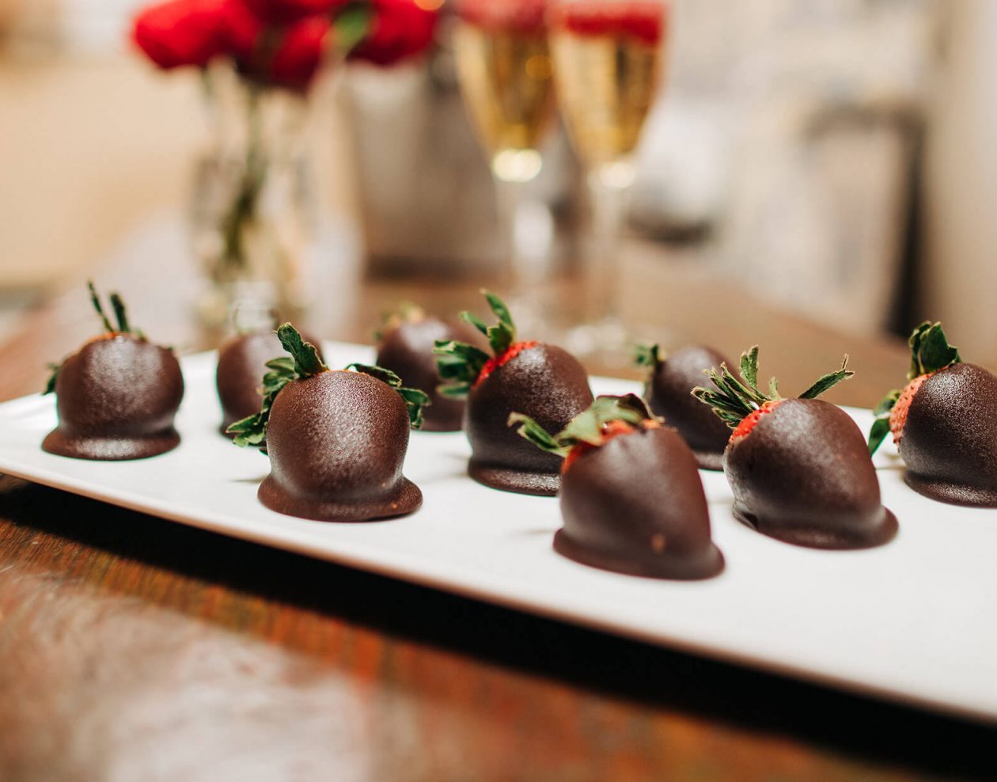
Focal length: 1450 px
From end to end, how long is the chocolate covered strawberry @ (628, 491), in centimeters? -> About 5.3 cm.
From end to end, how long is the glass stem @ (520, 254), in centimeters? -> About 8.1 cm.
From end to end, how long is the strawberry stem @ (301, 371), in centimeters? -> About 5.1 cm.
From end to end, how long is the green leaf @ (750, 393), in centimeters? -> About 4.0 cm.
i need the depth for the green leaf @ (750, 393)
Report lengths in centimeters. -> Around 35.8 cm.
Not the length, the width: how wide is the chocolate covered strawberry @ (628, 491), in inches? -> That'd be about 1.4 in.
